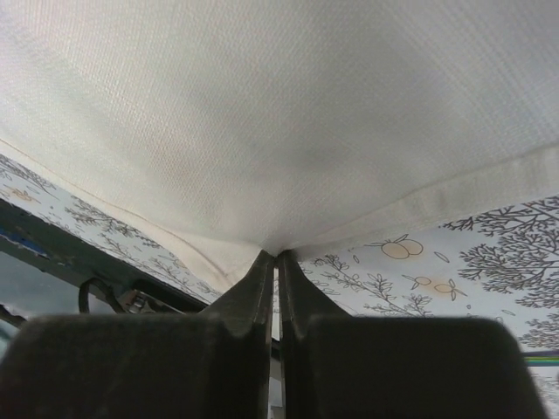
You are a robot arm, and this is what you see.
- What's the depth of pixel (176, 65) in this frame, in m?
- Close to 0.089 m.
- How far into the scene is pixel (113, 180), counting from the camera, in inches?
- Estimated at 5.7 in.
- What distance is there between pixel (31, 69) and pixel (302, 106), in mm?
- Straight line: 87 mm.
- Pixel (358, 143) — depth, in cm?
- Close to 9.2 cm.
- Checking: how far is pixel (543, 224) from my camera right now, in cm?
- The depth is 9.7 cm.
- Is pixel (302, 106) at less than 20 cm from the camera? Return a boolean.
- true
